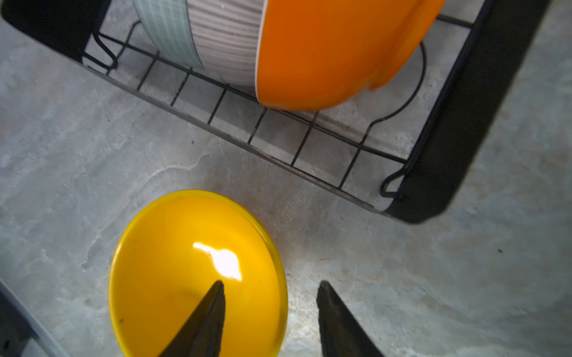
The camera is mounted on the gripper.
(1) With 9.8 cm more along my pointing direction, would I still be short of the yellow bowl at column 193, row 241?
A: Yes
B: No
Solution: B
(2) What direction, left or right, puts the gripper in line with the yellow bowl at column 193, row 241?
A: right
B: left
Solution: B
